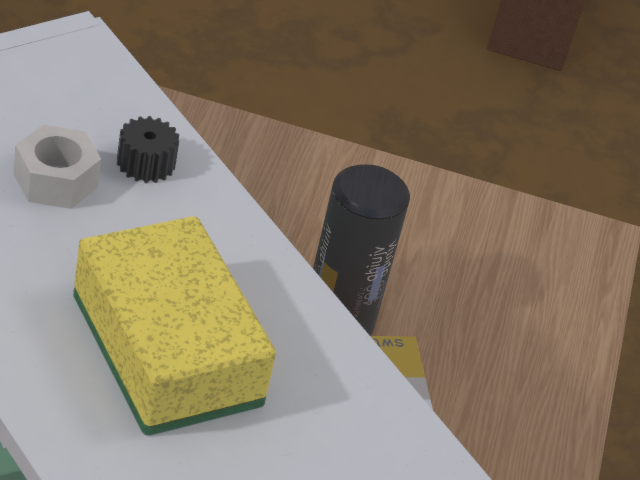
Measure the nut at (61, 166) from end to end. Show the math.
Actual span ≈ 4.4 cm
Endpoints: (14, 159), (99, 173)
Span in pixels = sqrt((99 - 14)^2 + (173 - 159)^2) = 86 px
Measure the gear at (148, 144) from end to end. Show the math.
Actual span ≈ 3.5 cm
Endpoints: (144, 182), (151, 118)
Span in pixels = sqrt((151 - 144)^2 + (182 - 118)^2) = 64 px
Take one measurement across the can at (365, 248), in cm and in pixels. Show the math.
Actual span ≈ 5.2 cm
Endpoints: (320, 236), (393, 256)
Span in pixels = sqrt((393 - 320)^2 + (256 - 236)^2) = 76 px
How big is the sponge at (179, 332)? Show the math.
Actual span ≈ 10.2 cm
Endpoints: (128, 229), (221, 416)
Span in pixels = sqrt((221 - 128)^2 + (416 - 229)^2) = 209 px
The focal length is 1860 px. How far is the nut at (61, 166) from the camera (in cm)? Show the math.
Depth = focal length * actual span / span in pixels = 1860 * 4.4 / 86 = 95.2 cm
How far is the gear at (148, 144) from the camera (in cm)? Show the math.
Depth = focal length * actual span / span in pixels = 1860 * 3.5 / 64 = 101.7 cm
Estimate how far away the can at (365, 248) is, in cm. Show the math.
Depth = focal length * actual span / span in pixels = 1860 * 5.2 / 76 = 127.3 cm
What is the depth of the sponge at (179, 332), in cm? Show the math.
Depth = focal length * actual span / span in pixels = 1860 * 10.2 / 209 = 90.8 cm
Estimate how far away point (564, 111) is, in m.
3.029
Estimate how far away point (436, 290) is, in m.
1.382
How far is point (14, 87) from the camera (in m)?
1.017
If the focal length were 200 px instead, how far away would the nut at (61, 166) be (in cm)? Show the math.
Depth = focal length * actual span / span in pixels = 200 * 4.4 / 86 = 10.2 cm
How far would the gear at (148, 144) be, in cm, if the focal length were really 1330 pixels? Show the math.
Depth = focal length * actual span / span in pixels = 1330 * 3.5 / 64 = 72.7 cm
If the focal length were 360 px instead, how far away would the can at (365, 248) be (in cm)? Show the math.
Depth = focal length * actual span / span in pixels = 360 * 5.2 / 76 = 24.6 cm
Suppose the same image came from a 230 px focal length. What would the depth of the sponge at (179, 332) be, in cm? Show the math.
Depth = focal length * actual span / span in pixels = 230 * 10.2 / 209 = 11.2 cm
